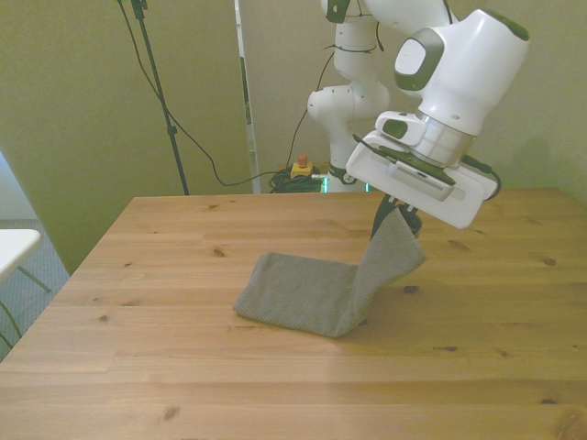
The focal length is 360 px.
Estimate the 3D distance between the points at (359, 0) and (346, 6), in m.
0.029
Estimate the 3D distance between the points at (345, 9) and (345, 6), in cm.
0.8
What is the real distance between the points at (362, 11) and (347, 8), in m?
0.035
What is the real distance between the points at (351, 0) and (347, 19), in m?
0.046
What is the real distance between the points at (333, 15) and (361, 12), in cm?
6.2
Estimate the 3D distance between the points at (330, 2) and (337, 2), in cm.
1.5
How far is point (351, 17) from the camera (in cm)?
80.5
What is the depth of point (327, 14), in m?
0.803
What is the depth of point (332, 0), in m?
0.770
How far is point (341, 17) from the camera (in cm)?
80.2
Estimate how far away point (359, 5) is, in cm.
77.7
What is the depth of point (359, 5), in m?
0.777
